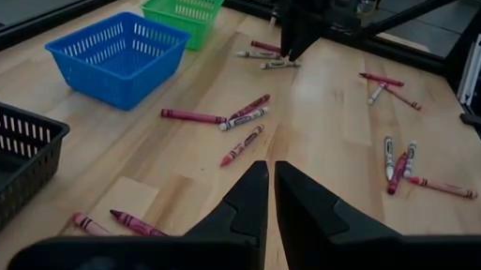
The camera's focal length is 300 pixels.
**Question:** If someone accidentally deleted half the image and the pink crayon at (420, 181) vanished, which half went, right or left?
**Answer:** right

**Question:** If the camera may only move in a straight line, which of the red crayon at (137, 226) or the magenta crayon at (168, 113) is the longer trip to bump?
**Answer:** the magenta crayon

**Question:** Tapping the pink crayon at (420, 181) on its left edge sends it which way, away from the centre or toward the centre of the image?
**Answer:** away from the centre

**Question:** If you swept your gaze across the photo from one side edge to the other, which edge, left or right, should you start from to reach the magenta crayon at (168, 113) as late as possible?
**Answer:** right

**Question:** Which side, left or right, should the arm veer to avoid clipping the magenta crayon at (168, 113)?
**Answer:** right

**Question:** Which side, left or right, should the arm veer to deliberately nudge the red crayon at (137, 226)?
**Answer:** left

